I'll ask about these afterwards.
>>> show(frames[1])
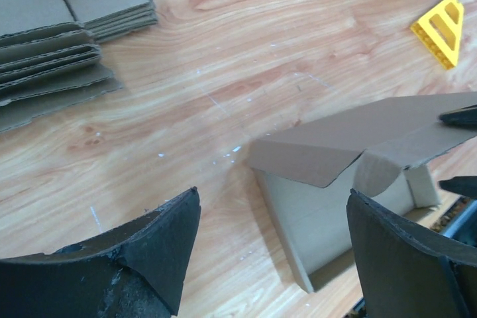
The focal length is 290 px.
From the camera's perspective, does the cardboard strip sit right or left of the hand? Left.
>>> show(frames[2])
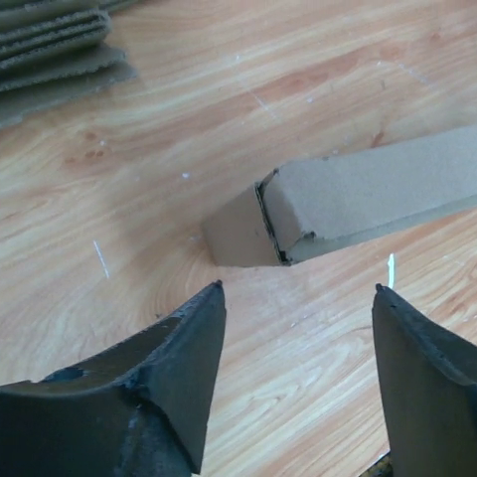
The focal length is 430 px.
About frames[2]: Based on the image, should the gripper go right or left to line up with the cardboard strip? Right.
